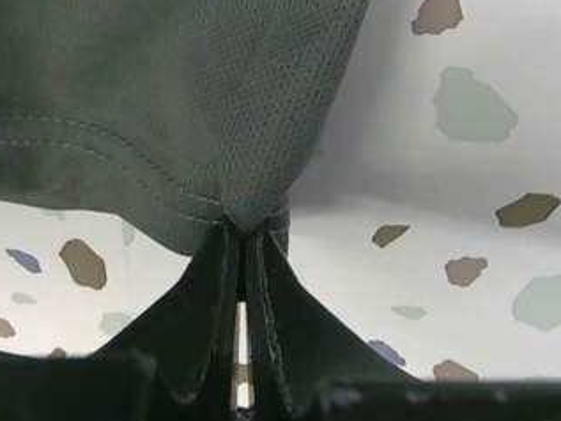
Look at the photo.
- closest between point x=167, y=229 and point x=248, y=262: Point x=248, y=262.
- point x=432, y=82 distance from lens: 5.8 inches.
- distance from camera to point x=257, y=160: 5.9 inches.
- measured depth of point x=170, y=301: 4.0 inches.
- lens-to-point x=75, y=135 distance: 6.7 inches.
